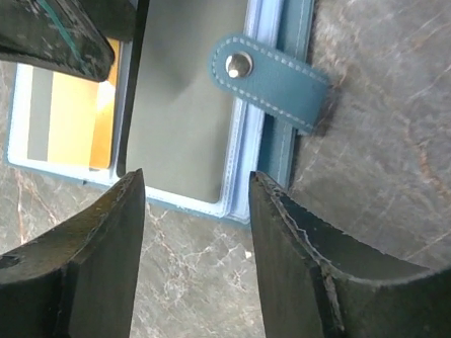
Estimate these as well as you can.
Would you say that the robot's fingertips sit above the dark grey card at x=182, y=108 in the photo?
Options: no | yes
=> no
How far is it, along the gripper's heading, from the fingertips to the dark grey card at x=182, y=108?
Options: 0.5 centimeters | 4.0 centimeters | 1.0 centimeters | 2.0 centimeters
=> 4.0 centimeters
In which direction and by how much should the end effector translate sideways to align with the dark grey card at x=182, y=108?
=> Left 0.6 centimeters.
